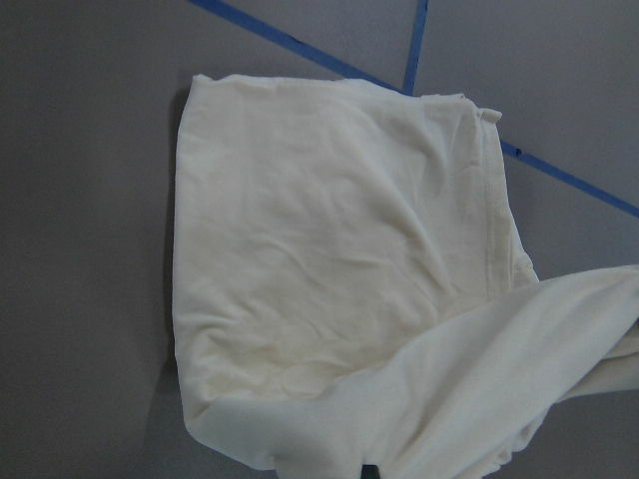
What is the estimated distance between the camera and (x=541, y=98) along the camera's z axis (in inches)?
16.93

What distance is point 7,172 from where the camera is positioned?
24.4 centimetres

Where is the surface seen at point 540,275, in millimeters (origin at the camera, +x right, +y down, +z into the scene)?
(202, 31, 425)

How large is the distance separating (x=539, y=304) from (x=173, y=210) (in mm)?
228

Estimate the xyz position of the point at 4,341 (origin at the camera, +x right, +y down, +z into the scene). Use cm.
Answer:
(-16.5, 5.2, 24.2)

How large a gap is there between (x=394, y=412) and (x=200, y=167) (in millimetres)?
178

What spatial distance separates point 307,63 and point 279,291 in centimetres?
16.0

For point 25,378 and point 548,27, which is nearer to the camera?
point 25,378

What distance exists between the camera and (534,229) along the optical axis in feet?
1.385

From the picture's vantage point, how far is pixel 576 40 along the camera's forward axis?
0.454 m

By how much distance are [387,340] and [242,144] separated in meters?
0.172

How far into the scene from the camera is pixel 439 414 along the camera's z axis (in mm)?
227

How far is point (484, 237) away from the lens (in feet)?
1.264

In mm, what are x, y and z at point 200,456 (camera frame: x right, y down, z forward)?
(-73, 131, 284)

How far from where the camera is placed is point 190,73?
0.288m

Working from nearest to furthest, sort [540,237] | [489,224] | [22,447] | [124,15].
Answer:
[22,447] → [124,15] → [489,224] → [540,237]

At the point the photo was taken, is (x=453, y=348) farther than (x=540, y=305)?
No

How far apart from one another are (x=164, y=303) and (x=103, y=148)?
0.316ft

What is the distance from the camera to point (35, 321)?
0.812 ft

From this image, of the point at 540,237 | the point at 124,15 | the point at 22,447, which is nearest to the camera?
the point at 22,447

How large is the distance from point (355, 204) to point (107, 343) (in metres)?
0.180

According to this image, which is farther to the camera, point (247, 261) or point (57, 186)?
point (247, 261)

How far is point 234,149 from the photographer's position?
292 millimetres
